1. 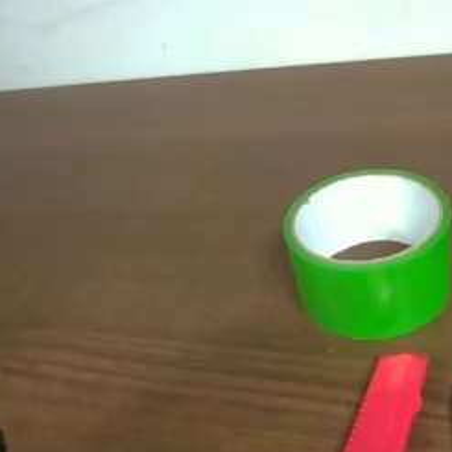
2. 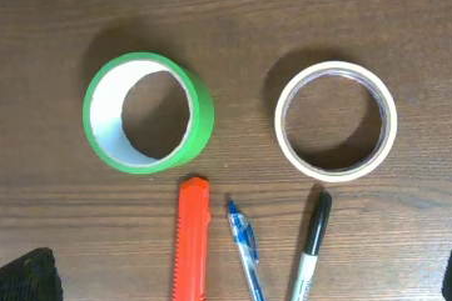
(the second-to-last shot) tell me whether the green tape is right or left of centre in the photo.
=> right
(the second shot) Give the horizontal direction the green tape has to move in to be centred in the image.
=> right
